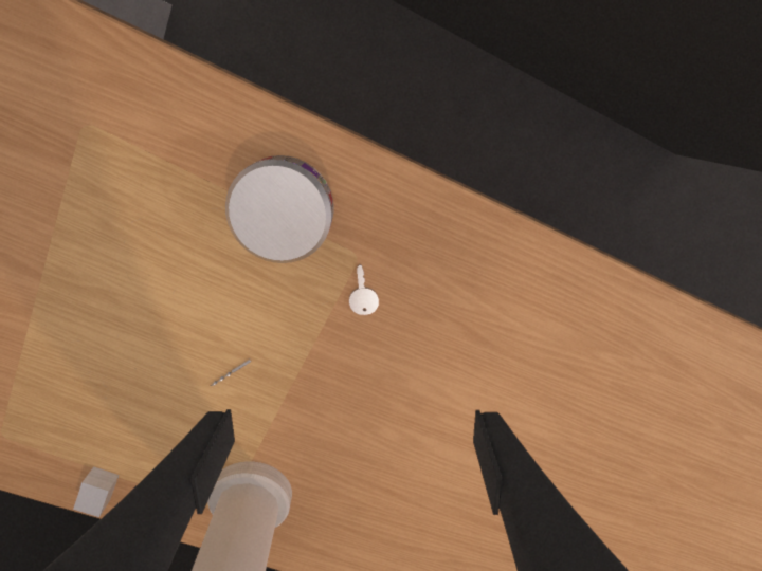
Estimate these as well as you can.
(1) Move the end effector until it points at the can at x=279, y=208 — how far in each direction, sideways and vertical? No need to be exact.
Solution: 7 cm left, 3 cm up
(2) Gripper aimed at the key at x=363, y=296, within 4.5 cm? (yes/no)
Solution: no
(3) Before grasping the point at x=338, y=206, what lateral and vertical alignment move is needed? No need to be exact.
Solution: 3 cm left, 3 cm up
(4) Give the horizontal offset in the image from the fingertips to the drill bit at x=234, y=370. No need to be exact.
Solution: 14 cm left
